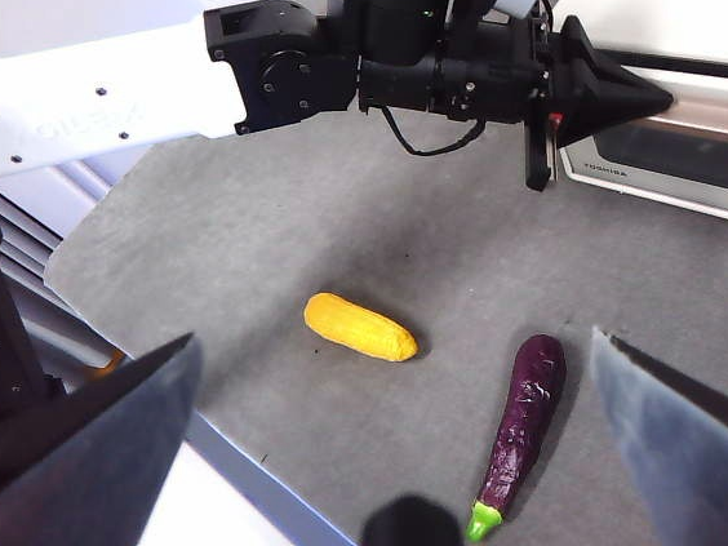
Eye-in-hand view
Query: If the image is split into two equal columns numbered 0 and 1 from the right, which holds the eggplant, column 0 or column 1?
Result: column 0
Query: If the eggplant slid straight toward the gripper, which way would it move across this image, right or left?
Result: left
